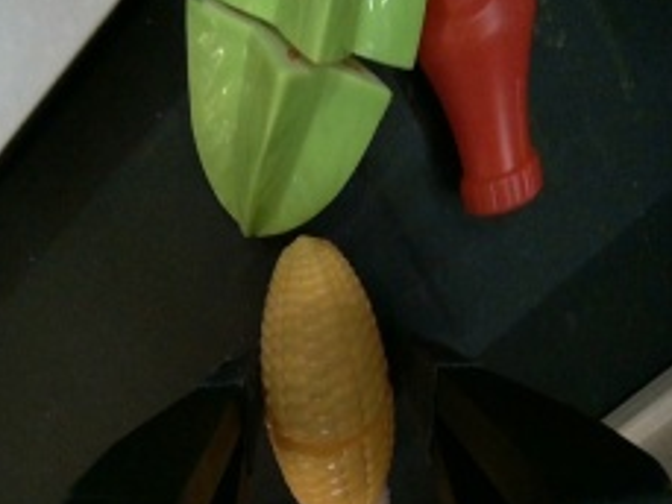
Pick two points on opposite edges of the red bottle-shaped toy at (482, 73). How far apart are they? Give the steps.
Actual span ~ 2.5 cm
Endpoints: (427, 75), (527, 72)
Span in the image = sqrt((527 - 427)**2 + (75 - 72)**2) = 100 px
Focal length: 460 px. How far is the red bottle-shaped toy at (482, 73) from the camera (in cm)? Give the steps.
Depth = focal length * actual span / span in the image = 460 * 2.5 / 100 = 11.5 cm
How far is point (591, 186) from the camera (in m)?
0.146
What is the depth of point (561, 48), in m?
0.136
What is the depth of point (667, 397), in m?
0.159
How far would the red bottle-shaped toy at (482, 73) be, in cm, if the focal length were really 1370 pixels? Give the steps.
Depth = focal length * actual span / span in the image = 1370 * 2.5 / 100 = 34.2 cm
